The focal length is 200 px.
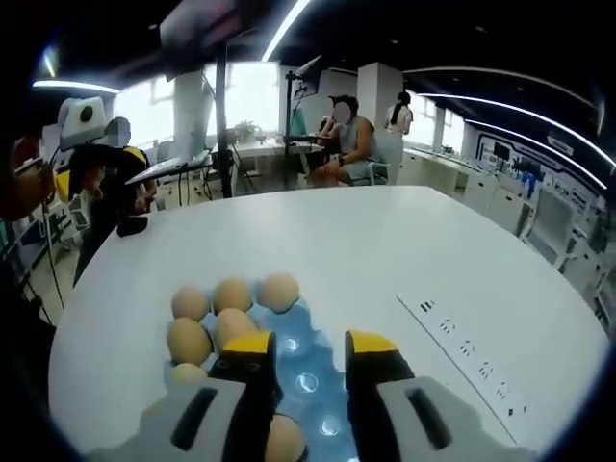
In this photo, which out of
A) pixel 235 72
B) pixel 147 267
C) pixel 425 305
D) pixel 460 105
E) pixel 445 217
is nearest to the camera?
pixel 425 305

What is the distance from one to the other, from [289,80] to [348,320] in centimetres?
181.9

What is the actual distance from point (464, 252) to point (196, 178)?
4268 millimetres

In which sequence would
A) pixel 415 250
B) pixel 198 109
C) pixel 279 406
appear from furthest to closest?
pixel 198 109, pixel 415 250, pixel 279 406

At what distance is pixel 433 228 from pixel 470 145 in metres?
7.70

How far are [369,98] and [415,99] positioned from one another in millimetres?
2120

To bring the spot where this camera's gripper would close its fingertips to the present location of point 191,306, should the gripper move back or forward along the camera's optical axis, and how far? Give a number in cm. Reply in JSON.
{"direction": "forward", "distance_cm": 3.3}

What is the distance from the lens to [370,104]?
129.35 inches

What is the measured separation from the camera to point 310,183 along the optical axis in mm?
2000

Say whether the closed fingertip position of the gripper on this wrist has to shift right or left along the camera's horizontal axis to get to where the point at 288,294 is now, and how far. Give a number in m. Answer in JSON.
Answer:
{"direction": "left", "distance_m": 0.033}

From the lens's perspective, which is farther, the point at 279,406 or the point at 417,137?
the point at 417,137

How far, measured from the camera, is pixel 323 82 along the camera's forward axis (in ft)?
11.92

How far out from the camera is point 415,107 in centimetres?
418.3

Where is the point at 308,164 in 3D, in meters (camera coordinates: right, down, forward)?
(-0.024, -0.765, 2.026)

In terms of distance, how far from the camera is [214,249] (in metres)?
0.33

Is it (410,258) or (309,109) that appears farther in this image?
(309,109)

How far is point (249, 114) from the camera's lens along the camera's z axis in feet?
11.39

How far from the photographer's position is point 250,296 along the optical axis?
0.19 metres

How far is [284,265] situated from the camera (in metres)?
0.30

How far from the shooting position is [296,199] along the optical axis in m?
0.54

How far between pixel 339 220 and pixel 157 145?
455.9cm

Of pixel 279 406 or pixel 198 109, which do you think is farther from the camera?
pixel 198 109

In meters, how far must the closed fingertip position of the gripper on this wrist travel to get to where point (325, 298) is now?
0.12

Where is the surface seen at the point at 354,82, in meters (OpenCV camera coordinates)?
(1.069, -3.776, 3.791)

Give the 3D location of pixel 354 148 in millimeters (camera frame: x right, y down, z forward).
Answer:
(425, -856, 1798)

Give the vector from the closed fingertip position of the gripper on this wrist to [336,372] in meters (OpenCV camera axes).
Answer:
(0.009, 0.053, 0.007)

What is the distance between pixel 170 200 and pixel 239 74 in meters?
2.92
